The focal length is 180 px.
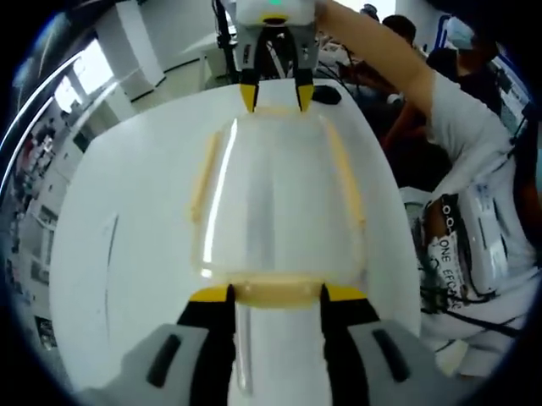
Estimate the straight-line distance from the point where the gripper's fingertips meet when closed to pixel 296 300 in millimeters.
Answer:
29

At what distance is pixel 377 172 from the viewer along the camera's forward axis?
27.6 cm

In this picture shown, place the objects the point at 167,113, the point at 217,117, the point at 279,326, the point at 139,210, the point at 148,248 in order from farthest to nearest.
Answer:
the point at 167,113 → the point at 217,117 → the point at 139,210 → the point at 148,248 → the point at 279,326

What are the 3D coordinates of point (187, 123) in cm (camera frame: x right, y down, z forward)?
(-22.7, -20.9, 39.3)

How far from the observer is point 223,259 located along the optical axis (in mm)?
218

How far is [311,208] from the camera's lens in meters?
0.244

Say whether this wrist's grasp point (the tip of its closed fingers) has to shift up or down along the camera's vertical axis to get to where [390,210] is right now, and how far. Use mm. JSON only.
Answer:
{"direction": "up", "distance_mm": 39}

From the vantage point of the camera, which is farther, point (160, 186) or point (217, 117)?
point (217, 117)

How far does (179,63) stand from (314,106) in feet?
14.715

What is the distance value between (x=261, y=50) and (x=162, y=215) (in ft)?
0.985

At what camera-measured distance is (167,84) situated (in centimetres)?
234.9

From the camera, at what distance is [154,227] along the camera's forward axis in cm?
26.4

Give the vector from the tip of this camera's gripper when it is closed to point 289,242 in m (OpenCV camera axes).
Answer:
(0.022, 0.001, 0.102)

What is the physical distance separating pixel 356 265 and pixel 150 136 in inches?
22.60

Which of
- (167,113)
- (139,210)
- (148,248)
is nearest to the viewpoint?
(148,248)

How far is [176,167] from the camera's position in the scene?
322 mm

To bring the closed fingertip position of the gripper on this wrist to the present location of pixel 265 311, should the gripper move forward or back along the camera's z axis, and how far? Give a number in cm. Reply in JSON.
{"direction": "forward", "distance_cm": 7.2}

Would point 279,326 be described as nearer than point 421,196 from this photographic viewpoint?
Yes

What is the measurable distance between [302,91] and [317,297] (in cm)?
22.1

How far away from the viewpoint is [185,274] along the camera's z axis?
0.224m

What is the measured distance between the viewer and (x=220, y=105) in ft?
1.355

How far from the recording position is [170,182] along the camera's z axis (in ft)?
1.003

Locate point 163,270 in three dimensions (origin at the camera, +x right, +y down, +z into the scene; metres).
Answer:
(-0.177, 0.107, 0.228)

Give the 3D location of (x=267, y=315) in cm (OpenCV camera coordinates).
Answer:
(-0.9, 14.3, 19.3)

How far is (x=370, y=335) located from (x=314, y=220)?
19.1cm

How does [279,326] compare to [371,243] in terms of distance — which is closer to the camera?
[279,326]

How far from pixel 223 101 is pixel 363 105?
0.698m
